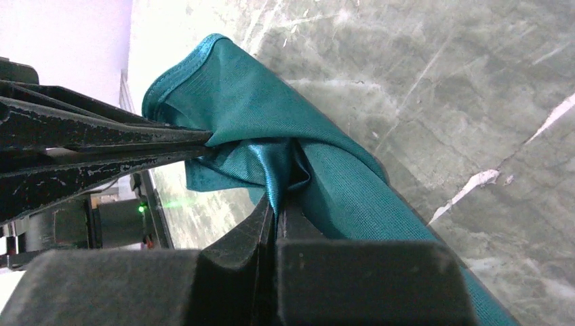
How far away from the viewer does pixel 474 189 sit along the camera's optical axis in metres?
0.087

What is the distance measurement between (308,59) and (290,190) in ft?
0.207

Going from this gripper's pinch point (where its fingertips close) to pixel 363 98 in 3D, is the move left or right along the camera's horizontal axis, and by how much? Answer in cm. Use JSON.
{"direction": "right", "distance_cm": 3.4}

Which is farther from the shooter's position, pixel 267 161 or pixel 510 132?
pixel 267 161

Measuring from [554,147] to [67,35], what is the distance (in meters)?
0.602

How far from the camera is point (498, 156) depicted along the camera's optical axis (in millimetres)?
81

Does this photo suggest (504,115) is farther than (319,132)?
No

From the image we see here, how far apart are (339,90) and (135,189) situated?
0.414m

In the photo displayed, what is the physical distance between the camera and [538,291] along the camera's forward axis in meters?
0.076

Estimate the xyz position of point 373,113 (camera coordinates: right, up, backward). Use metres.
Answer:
(0.031, 0.018, -0.113)

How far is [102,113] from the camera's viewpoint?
140 mm

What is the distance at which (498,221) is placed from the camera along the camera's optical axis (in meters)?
0.082

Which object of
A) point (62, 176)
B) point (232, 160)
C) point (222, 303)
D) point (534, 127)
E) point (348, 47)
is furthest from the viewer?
point (232, 160)

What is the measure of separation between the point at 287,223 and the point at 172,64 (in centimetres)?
27.2

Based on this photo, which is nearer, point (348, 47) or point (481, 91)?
point (481, 91)

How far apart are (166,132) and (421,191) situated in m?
0.103

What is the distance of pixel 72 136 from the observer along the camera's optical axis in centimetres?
10.0

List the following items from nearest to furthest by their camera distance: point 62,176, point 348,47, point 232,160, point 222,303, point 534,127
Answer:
point 222,303 → point 534,127 → point 62,176 → point 348,47 → point 232,160

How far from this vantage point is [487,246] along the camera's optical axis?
0.278 ft

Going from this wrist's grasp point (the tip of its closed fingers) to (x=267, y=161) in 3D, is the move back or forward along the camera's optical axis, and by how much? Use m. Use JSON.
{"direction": "back", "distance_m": 0.025}

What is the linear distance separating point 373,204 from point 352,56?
0.060m

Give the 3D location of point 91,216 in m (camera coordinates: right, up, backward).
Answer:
(-0.251, -0.069, -0.363)

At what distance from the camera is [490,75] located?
0.081 meters

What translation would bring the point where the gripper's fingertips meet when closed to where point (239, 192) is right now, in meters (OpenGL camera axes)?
(-0.032, -0.003, -0.058)

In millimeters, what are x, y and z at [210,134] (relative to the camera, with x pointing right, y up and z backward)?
(-39, 13, -141)

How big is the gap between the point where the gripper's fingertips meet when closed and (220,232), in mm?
113

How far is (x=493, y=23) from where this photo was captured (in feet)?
0.261
